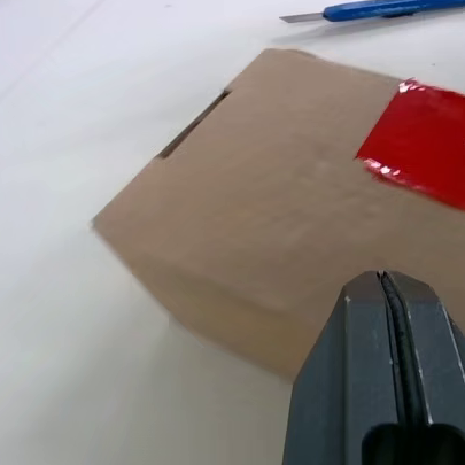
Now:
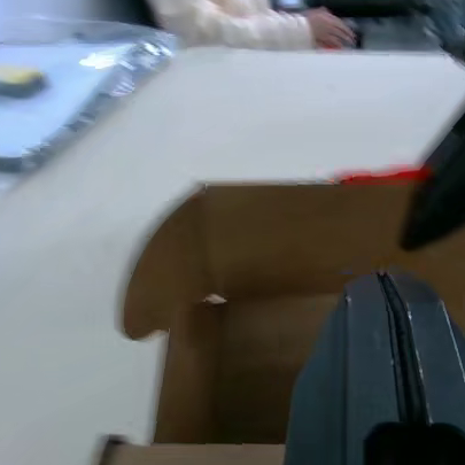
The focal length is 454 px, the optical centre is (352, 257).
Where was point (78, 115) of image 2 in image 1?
out of view
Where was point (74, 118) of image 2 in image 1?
out of view
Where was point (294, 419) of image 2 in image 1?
on the gripper
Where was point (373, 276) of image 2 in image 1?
on the gripper
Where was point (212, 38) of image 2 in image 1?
out of view
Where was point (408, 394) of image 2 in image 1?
on the gripper
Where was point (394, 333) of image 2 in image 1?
on the gripper
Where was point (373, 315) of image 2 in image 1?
on the gripper
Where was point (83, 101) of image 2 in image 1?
out of view
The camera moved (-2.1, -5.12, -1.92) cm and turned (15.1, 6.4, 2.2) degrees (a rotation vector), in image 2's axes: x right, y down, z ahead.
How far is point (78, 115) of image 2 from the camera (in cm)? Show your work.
In image 1: out of view, so can't triangulate
Depth by eye ≈ 45.9 cm
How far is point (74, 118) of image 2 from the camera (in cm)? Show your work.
In image 1: out of view, so can't triangulate
Depth by eye ≈ 45.1 cm
